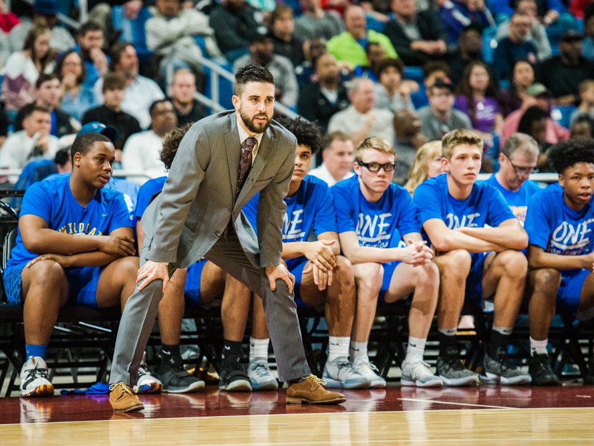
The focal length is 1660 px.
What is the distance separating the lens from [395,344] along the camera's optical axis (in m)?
11.7

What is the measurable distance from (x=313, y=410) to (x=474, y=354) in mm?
4884

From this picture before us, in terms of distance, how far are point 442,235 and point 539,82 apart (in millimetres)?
11305

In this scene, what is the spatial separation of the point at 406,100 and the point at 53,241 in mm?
9945

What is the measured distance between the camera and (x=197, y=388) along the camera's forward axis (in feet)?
29.8

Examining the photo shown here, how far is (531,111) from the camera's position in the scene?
17.2 metres

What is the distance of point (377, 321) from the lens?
1335 centimetres

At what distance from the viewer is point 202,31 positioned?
1934cm

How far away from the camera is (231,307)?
9265 millimetres

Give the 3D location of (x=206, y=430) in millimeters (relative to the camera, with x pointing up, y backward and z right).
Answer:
(-766, -6152, -333)

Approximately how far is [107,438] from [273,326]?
2045 millimetres

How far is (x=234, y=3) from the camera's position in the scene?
19.8 meters

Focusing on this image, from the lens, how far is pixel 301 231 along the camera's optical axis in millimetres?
10055

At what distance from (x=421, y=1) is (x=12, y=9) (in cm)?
586

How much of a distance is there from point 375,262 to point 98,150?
1741 millimetres

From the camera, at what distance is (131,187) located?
39.4ft

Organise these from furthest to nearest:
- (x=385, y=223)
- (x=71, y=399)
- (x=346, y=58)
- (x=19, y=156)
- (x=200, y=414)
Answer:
(x=346, y=58) → (x=19, y=156) → (x=385, y=223) → (x=71, y=399) → (x=200, y=414)

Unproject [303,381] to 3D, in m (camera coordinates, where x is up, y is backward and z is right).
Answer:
(-0.75, -7.84, 0.03)

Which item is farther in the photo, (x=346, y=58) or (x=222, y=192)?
(x=346, y=58)

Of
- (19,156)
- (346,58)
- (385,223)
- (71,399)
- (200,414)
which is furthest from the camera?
(346,58)

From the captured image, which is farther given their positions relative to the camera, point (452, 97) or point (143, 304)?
point (452, 97)

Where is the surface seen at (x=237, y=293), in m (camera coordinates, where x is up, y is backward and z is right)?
(-0.39, -9.23, -0.33)

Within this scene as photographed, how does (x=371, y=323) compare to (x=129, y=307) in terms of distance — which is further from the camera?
(x=371, y=323)
